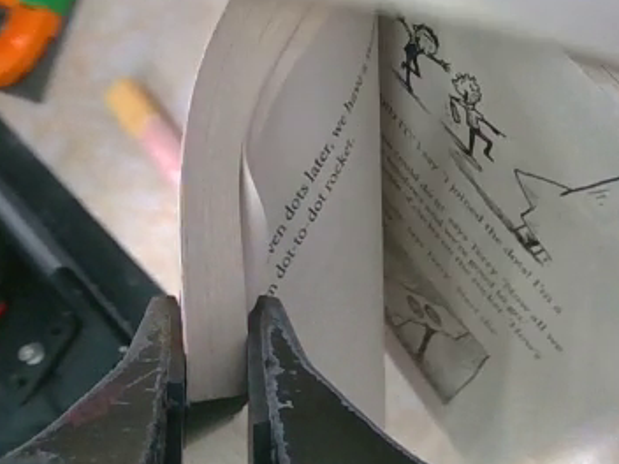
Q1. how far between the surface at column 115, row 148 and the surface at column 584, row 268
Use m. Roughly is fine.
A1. Around 0.38m

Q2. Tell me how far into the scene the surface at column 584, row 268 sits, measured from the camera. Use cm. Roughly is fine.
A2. Around 16cm

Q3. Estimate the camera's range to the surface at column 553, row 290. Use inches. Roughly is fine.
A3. Around 6in

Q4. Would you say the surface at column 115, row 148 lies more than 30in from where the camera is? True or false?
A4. False

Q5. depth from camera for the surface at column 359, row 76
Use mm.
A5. Around 155mm

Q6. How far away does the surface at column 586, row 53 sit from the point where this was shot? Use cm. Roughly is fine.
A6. Around 14cm

